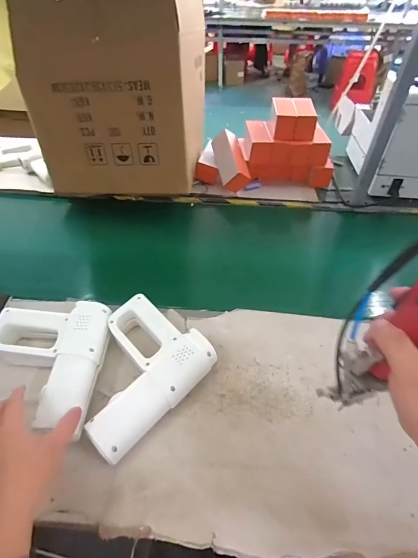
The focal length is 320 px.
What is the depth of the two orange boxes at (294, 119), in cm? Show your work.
Endpoints: (271, 119), (317, 119)
Physical span: about 13.8 cm
Apparent span = 317 - 271 = 46 px
Distance = focal length * physical span / apparent span = 320 * 13.8 / 46 = 96.0 cm
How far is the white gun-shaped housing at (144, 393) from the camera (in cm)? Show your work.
Endpoints: (89, 438), (197, 329)
Physical span: about 24.2 cm
Apparent span = sqrt((197 - 89)^2 + (438 - 329)^2) = 153 px
Distance = focal length * physical span / apparent span = 320 * 24.2 / 153 = 50.6 cm
